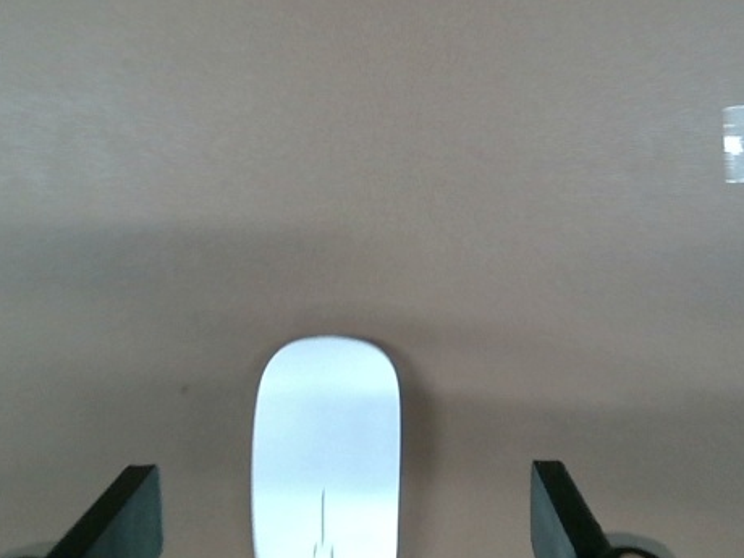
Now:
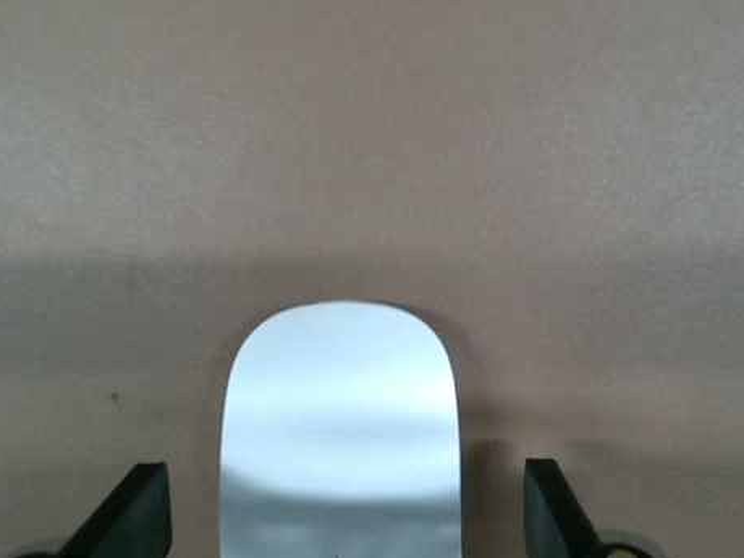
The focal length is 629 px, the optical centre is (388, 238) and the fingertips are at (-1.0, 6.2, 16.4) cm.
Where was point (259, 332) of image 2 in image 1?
[278, 356]
